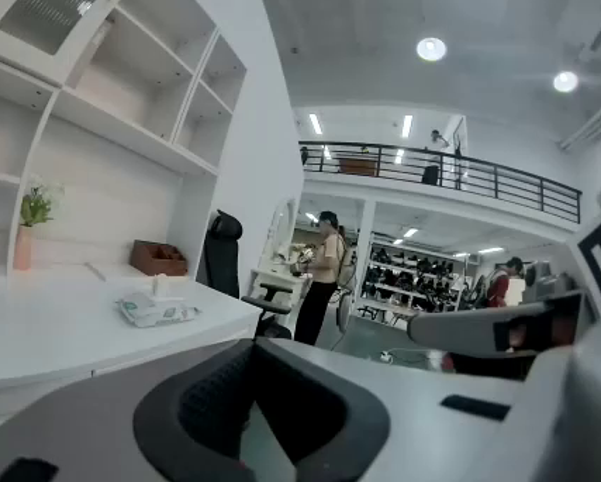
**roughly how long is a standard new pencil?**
a new pencil is about 19 cm long, or around 7.5 inches.

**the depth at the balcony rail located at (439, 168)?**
4.14 metres

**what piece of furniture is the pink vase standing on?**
the white desk

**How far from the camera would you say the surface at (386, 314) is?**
4.37 metres

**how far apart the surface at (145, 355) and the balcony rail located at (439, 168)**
5.32 metres

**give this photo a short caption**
people working in a room with a mezzanine

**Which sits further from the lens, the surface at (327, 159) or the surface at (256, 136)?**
the surface at (327, 159)

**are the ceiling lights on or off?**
the ceiling lights are on.

